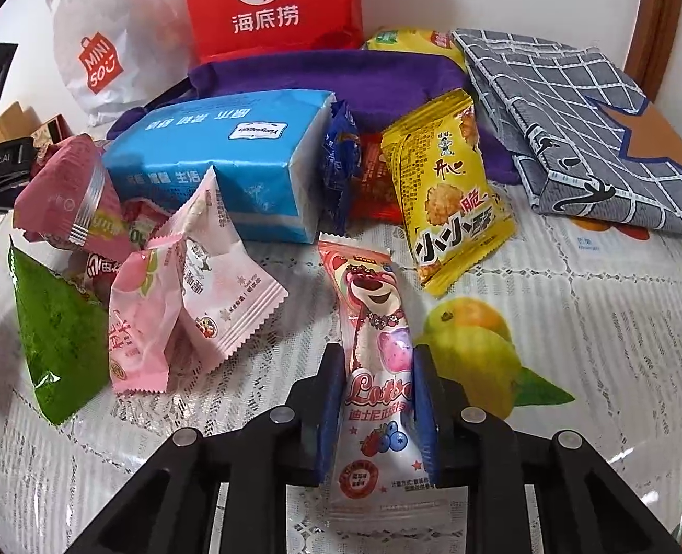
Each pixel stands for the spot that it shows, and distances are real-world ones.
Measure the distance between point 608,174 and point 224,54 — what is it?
0.464 metres

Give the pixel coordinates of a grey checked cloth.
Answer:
[580, 126]

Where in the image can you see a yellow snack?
(450,188)

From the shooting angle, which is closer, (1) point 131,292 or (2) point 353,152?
(1) point 131,292

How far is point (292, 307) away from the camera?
148 millimetres

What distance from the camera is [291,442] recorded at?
2.82 inches

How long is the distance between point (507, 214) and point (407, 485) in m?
0.141

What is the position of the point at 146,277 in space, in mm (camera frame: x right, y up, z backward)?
(-82, 0, -117)

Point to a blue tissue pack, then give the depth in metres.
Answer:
(225, 162), 0.133 metres

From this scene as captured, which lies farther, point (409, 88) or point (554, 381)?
point (409, 88)

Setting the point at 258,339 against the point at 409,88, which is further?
the point at 409,88

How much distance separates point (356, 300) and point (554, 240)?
0.428 ft

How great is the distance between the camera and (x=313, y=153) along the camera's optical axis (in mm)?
148

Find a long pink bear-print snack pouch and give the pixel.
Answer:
(374, 298)

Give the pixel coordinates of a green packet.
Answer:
[58,330]

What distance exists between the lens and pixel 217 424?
0.366ft

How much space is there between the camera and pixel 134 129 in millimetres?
171

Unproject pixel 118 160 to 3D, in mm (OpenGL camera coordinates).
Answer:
(-135, 67, -149)

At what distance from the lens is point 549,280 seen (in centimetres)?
14.3

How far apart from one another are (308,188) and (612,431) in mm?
181

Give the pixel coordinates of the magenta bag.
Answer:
(63, 194)

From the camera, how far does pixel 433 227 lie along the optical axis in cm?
13.4

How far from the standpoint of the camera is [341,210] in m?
0.163
